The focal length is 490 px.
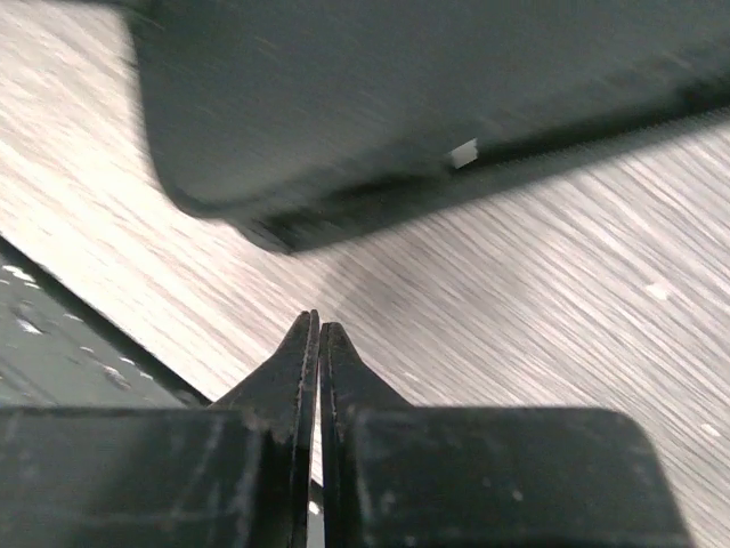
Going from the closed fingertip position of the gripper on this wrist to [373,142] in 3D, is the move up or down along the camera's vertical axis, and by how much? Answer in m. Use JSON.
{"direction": "up", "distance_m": 0.055}

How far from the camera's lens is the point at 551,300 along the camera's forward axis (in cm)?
15.4

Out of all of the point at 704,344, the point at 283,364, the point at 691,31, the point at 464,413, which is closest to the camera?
the point at 464,413

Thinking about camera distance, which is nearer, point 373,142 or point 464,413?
point 464,413

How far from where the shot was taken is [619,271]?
15.0 centimetres

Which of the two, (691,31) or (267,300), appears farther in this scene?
(267,300)

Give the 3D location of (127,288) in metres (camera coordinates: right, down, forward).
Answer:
(-0.086, 0.005, 0.171)

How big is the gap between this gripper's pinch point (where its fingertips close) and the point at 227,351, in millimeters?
44

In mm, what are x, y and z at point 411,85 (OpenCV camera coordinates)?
(12, -52, 137)

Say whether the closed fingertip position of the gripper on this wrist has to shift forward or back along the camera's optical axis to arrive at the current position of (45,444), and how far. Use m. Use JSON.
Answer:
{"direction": "back", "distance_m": 0.118}

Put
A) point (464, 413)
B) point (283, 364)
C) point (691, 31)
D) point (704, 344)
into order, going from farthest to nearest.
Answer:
point (704, 344)
point (691, 31)
point (283, 364)
point (464, 413)

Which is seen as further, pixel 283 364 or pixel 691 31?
pixel 691 31

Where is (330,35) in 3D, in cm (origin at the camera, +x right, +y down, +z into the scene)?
(-1.0, -6.5, 13.5)

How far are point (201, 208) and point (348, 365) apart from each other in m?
0.085

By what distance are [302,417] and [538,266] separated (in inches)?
3.93

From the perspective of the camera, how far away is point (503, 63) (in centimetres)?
13.3

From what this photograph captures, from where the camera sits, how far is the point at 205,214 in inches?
6.27

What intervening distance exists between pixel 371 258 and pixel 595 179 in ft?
0.223

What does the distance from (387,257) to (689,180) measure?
86 millimetres

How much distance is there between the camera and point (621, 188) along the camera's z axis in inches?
5.63

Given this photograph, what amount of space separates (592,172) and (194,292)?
0.428ft

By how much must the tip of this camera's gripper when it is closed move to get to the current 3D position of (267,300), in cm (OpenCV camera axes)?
(-1.9, -0.8, 1.7)

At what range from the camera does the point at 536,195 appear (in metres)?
0.146

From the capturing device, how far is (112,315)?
17.5cm

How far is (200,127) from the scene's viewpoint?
149 mm

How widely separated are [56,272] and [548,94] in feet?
0.567

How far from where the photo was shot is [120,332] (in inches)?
6.96
